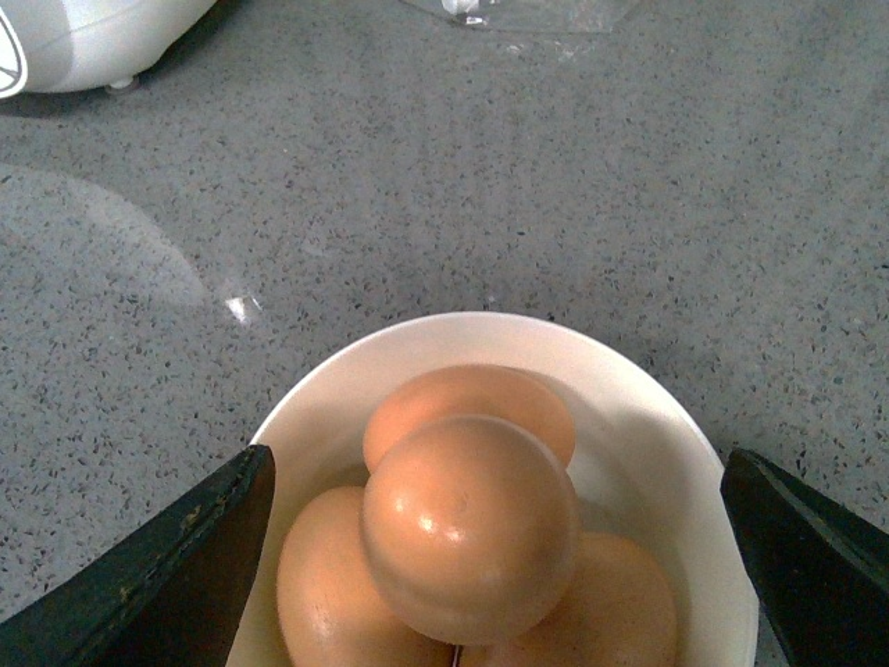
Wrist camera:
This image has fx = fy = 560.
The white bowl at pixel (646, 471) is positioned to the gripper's right.
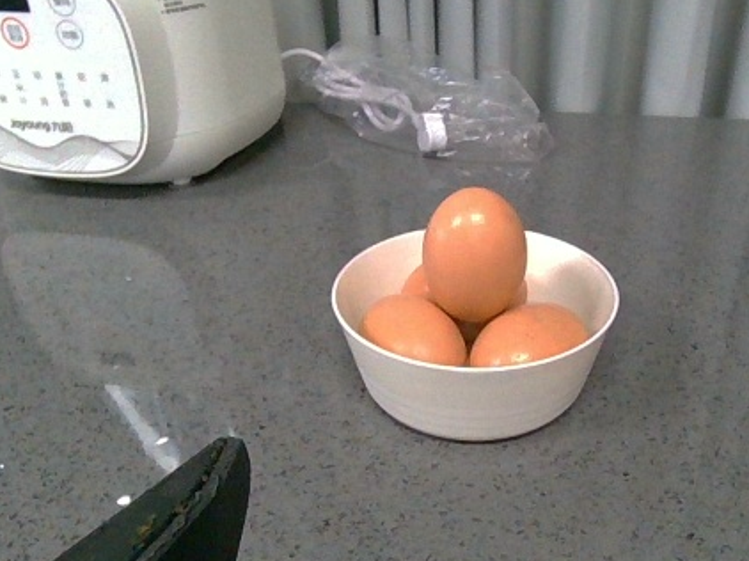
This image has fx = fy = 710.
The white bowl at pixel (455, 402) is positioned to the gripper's left.
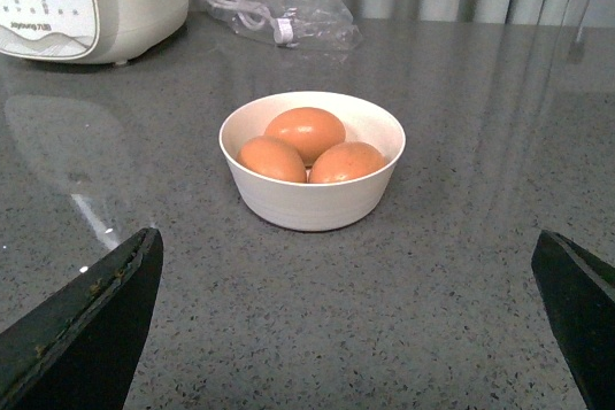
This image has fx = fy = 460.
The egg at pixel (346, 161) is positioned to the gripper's right.
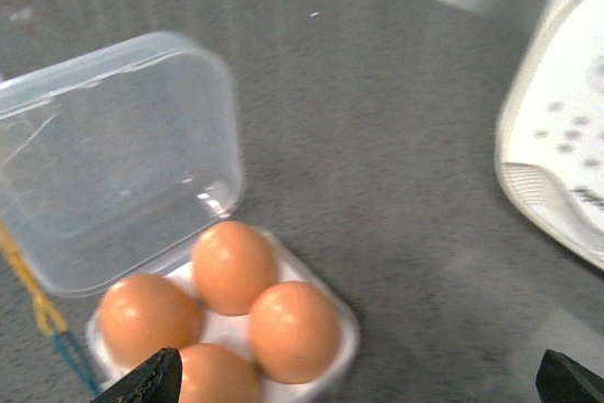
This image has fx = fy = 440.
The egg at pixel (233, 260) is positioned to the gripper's left.
